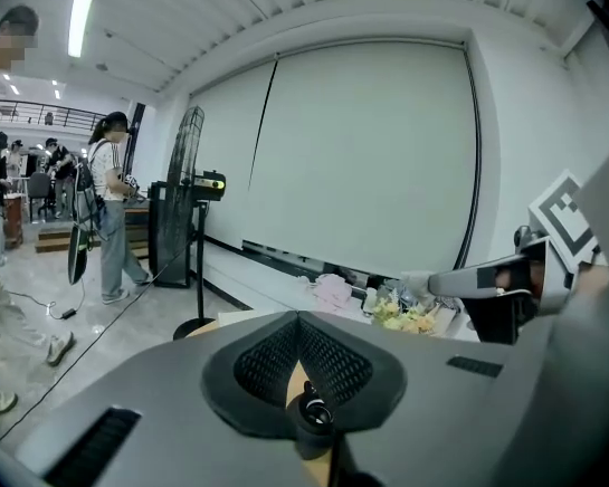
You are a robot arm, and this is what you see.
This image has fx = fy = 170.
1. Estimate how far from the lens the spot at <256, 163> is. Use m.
1.38
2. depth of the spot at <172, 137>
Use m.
1.88
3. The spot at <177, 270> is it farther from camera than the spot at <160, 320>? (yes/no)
yes
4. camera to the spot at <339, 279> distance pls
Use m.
1.23
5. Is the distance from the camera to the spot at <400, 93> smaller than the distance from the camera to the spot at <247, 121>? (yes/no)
yes
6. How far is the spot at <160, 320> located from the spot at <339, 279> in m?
1.44
